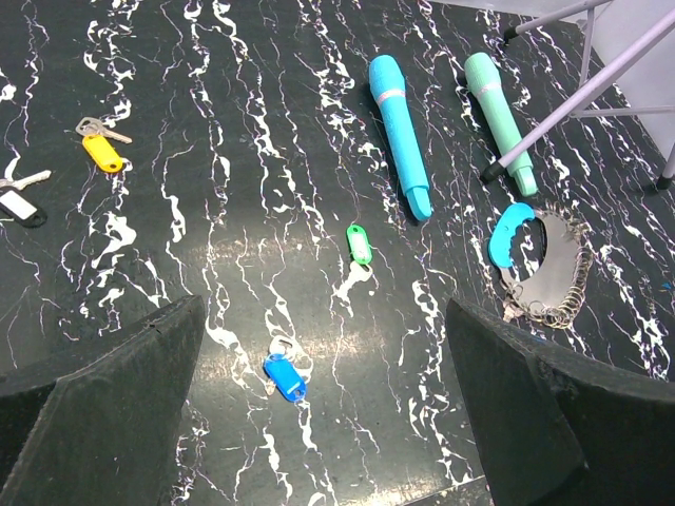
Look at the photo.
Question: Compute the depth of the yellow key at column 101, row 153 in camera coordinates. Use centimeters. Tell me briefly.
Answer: 41.2 centimeters or so.

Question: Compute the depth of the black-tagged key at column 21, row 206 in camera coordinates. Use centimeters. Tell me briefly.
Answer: 36.8 centimeters or so.

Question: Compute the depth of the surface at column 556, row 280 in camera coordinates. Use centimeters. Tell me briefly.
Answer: 51.6 centimeters or so.

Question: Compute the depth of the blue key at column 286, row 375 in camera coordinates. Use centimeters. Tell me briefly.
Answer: 37.4 centimeters or so.

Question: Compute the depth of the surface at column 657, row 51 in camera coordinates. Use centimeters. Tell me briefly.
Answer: 74.6 centimeters or so.

